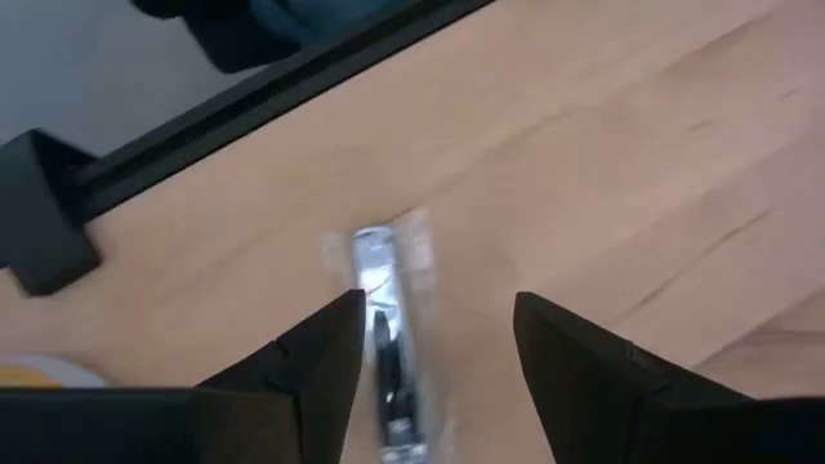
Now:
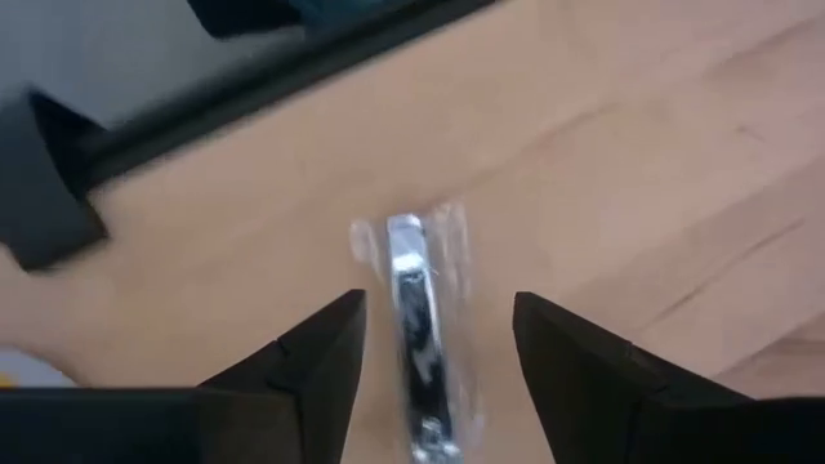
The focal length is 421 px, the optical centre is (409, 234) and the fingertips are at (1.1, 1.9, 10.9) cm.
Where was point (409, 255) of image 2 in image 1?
[376, 263]
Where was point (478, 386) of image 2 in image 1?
[449, 387]
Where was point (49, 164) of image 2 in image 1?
[49, 198]
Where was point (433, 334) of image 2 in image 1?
[402, 336]
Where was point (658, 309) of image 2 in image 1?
[628, 304]
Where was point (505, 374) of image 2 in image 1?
[475, 375]
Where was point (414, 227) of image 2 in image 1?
[381, 236]
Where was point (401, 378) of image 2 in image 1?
[373, 380]
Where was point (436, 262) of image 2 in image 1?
[403, 266]
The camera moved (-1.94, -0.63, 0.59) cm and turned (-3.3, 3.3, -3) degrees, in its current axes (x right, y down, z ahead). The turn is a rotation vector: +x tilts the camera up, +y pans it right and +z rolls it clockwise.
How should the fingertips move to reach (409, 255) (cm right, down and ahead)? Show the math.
In image 1: (376, 263)
Lens distortion: small
Corrected for the turn = (376, 263) rotated by (3.3, -3.3, 3) degrees = (351, 236)
Shift in x = 351 - 409 = -58 px
Pixels from centre = 351 - 409 = -58 px
Depth = (focal length * move right - pixels from centre * move ahead) / shift = (421 * (-1.94) - (-58) * 0.59) / (-58) = (-816.74 - (-34.22)) / (-58) = -782.52 / (-58) = 13.5 cm
Right of the camera = (x - centre x) * depth / focal length = (409 - 409) * 13.5 / 421 = 0.0 cm
Down from the camera = (y - centre y) * depth / focal length = (255 - 234) * 13.5 / 421 = 0.7 cm
From the fingertips = (right, down, depth) - fingertips = (0.0, 0.7, 13.5) - (1.1, 1.9, 10.9) = (-1.1, -1.2, 2.6) cm
Between the fingers? no
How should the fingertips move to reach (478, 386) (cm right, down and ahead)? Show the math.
In image 1: (449, 387)
Lens distortion: small
Corrected for the turn = (449, 387) rotated by (3.3, -3.3, 3) degrees = (417, 361)
Shift in x = 417 - 478 = -61 px
Pixels from centre = 417 - 409 = 8 px
Depth = (focal length * move right - pixels from centre * move ahead) / shift = (421 * (-1.94) - 8 * 0.59) / (-61) = (-816.74 - 4.72) / (-61) = -821.46 / (-61) = 13.5 cm
Right of the camera = (x - centre x) * depth / focal length = (478 - 409) * 13.5 / 421 = 2.2 cm
Down from the camera = (y - centre y) * depth / focal length = (386 - 234) * 13.5 / 421 = 4.9 cm
From the fingertips = (right, down, depth) - fingertips = (2.2, 4.9, 13.5) - (1.1, 1.9, 10.9) = (1.1, 3.0, 2.6) cm
Between the fingers? no
